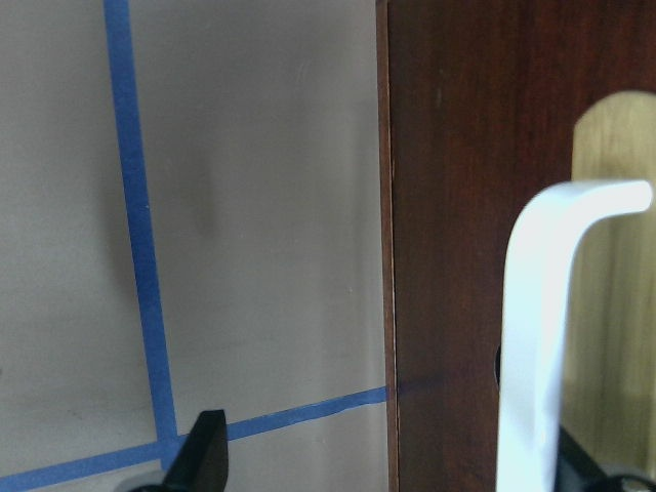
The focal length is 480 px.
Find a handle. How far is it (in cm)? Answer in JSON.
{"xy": [549, 228], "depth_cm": 12.1}
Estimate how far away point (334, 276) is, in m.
0.27
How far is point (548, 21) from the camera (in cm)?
15.4
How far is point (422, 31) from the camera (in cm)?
21.3
